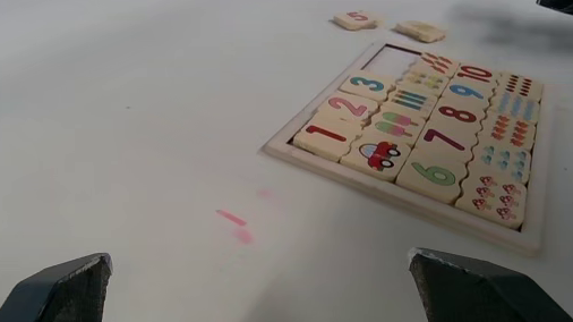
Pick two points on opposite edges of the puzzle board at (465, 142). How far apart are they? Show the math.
Actual size ≈ 13.3 cm
Edge pixels: (320, 92), (546, 171)
Size in pixels = √((546 − 320)² + (171 − 92)²) = 239 px
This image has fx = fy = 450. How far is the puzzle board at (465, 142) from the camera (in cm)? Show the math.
Depth = focal length × actual size ÷ size in pixels = 450 × 13.3 ÷ 239 = 25.0 cm
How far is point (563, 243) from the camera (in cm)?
19.9
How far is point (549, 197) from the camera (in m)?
0.22
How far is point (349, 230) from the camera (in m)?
0.20
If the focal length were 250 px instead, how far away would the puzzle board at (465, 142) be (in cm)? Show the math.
Depth = focal length × actual size ÷ size in pixels = 250 × 13.3 ÷ 239 = 13.9 cm
